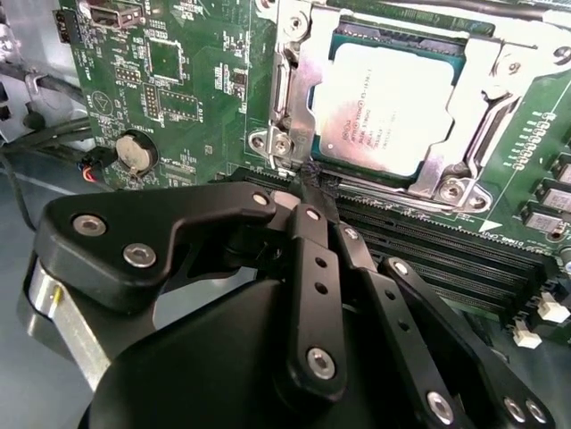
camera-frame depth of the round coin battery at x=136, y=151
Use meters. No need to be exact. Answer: ~0.18 meters.
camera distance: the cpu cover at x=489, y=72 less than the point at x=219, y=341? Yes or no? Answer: No.
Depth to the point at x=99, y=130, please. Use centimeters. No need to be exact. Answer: ~19 centimeters.
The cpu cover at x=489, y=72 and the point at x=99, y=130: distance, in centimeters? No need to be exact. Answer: ~18 centimeters.
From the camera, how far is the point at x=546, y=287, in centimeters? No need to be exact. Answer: ~14 centimeters.
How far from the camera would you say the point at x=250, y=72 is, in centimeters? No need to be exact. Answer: ~14 centimeters.
